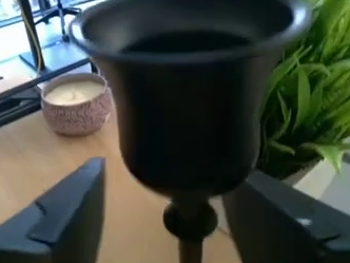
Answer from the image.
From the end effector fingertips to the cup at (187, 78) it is 5.4 centimeters.
